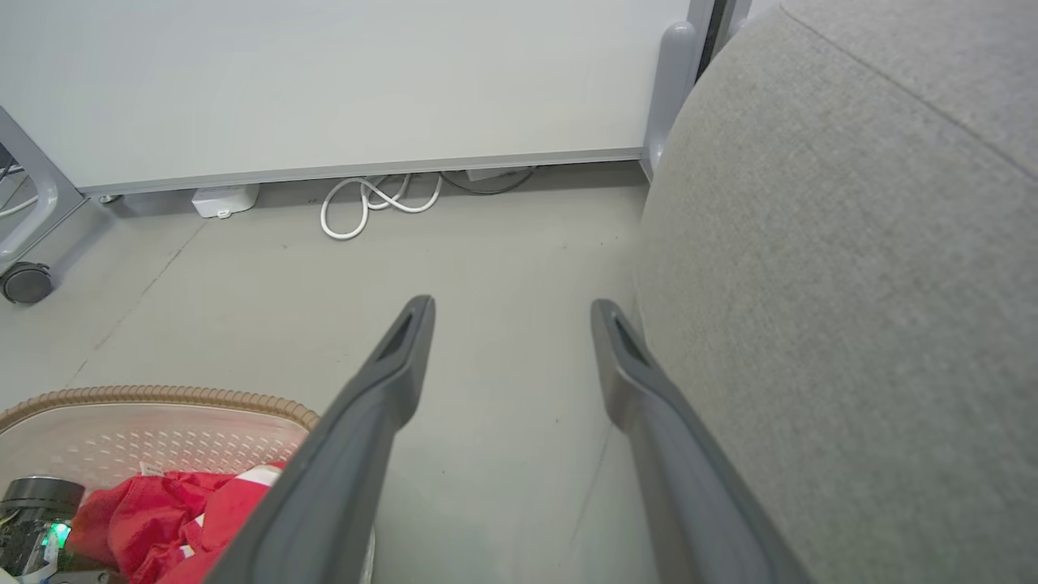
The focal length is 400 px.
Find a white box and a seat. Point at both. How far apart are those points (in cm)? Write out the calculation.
White box: pixel (224, 199), depth: about 65.9 cm
Seat: pixel (851, 284), depth: about 11.7 cm
Gap in the image plane: about 61.3 cm
Depth gap = 65.9 - 11.7 = 54.2 cm
Distance = sqrt(gap in the image plane^2 + depth gap^2) = sqrt(61.3^2 + 54.2^2) = 81.8 cm
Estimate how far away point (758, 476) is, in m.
0.147
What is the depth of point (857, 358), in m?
0.111
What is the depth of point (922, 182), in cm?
10.7
